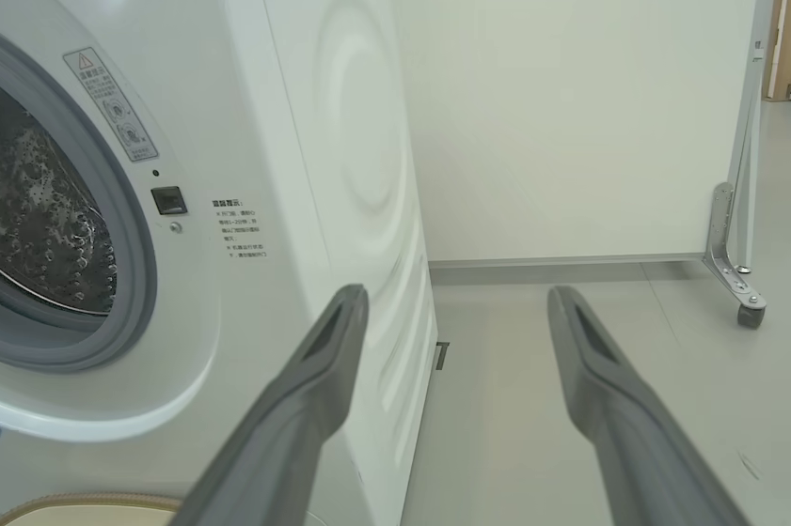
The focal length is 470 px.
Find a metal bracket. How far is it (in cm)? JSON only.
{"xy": [718, 260], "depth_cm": 99.1}
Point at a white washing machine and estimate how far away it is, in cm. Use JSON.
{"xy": [128, 169], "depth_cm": 33.9}
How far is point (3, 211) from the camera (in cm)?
45.6
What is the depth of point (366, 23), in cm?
49.1
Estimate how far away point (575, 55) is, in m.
0.841
